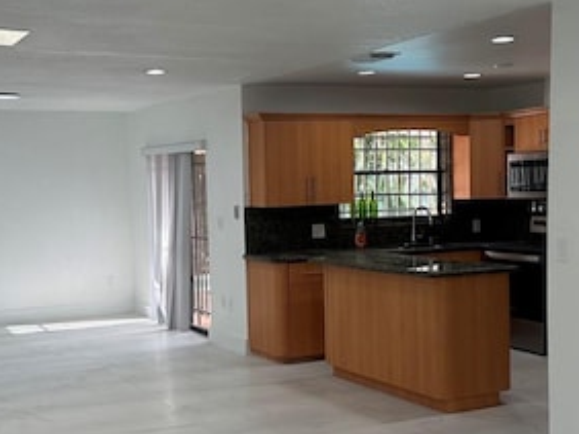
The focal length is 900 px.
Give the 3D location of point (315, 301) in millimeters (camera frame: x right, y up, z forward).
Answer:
(213, -704, 7513)

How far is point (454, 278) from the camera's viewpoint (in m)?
5.72

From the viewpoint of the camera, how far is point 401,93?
27.5 ft

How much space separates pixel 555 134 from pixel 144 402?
11.1ft

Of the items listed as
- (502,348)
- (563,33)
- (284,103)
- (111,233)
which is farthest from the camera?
(111,233)

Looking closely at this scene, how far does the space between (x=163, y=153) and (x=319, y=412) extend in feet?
13.7

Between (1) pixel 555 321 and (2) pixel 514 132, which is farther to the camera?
(2) pixel 514 132

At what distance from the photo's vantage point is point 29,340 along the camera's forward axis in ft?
28.9

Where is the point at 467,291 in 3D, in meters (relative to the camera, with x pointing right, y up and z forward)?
(1.13, -0.47, 5.77)

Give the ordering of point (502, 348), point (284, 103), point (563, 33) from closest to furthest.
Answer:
point (563, 33)
point (502, 348)
point (284, 103)

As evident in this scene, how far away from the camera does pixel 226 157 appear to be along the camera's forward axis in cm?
803

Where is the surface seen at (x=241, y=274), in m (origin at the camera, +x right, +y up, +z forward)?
(-0.43, -0.51, 8.00)

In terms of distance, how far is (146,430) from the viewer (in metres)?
5.47

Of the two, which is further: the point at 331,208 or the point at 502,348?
the point at 331,208

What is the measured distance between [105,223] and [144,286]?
2.79 ft

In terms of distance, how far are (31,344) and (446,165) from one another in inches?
173

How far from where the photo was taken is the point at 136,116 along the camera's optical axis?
1012 centimetres

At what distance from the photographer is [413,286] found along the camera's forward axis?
5906 mm

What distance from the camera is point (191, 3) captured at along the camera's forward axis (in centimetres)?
422

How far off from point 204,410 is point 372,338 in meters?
1.30

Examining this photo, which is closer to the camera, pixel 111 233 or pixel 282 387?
pixel 282 387

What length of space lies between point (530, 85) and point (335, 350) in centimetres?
331

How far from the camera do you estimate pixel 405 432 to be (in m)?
5.29
